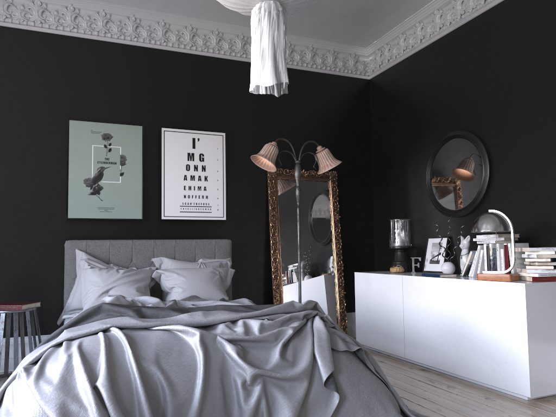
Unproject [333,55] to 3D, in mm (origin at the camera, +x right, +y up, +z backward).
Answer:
(745, 2183, -6448)

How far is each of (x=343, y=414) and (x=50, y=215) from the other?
370 cm

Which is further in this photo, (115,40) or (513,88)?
(115,40)

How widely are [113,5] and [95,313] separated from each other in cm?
370

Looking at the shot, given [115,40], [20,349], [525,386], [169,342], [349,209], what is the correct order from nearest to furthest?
[169,342]
[525,386]
[20,349]
[115,40]
[349,209]

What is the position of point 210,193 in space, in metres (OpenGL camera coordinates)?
(-0.79, 0.30, -5.68)

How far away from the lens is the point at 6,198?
4.90 metres

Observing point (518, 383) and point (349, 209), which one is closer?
point (518, 383)

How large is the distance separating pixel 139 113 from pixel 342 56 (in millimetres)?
2847

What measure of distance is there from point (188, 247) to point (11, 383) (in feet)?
9.18

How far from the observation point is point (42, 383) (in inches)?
99.2

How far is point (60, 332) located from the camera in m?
3.19

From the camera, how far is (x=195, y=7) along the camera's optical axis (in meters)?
5.44

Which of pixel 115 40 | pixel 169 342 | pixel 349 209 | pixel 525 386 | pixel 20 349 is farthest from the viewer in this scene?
pixel 349 209

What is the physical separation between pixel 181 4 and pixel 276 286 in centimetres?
340

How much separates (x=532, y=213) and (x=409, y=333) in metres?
1.63

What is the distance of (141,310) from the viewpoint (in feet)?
10.9

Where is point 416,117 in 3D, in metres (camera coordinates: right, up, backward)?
(1.67, 1.22, -5.79)

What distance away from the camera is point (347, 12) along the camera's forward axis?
560 centimetres

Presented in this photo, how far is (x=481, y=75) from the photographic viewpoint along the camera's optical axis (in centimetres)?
487

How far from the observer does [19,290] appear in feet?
16.0

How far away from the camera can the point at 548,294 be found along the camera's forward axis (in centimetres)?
369
